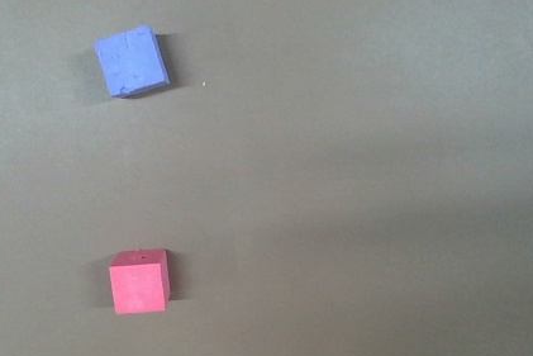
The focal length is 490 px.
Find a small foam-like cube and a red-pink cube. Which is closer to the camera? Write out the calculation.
Small foam-like cube: pixel (129, 56), depth: about 51.3 cm
Red-pink cube: pixel (141, 286), depth: about 57.1 cm
Depths: 51.3 < 57.1
Closer: small foam-like cube
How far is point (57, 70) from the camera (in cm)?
57.1
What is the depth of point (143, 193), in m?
0.604
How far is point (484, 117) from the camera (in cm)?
58.5
